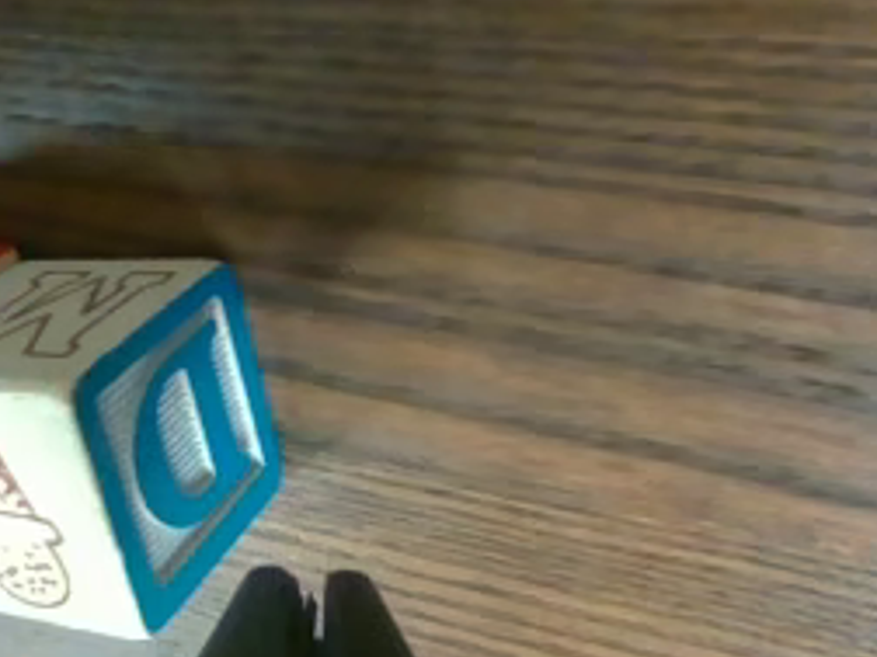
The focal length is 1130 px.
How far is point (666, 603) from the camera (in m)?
0.12
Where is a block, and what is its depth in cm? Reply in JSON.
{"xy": [71, 394], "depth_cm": 10.3}
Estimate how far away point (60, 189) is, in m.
0.14
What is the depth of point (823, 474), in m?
0.10
